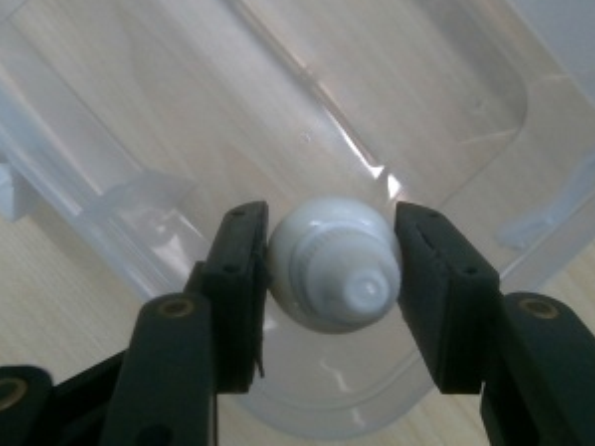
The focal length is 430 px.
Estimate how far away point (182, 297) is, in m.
0.074
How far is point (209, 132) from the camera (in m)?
0.216
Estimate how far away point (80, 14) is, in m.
0.210
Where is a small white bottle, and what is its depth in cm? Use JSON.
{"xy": [333, 251], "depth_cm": 8.3}
